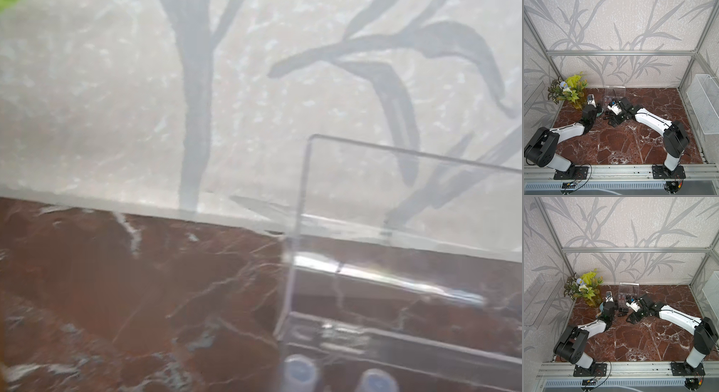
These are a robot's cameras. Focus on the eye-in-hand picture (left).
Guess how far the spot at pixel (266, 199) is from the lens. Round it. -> 49 cm
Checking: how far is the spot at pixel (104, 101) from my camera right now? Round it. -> 42 cm
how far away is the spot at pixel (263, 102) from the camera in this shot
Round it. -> 44 cm
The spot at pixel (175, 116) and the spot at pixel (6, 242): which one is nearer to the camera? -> the spot at pixel (6, 242)
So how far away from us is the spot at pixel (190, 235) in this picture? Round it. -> 43 cm
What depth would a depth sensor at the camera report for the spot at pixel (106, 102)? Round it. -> 42 cm
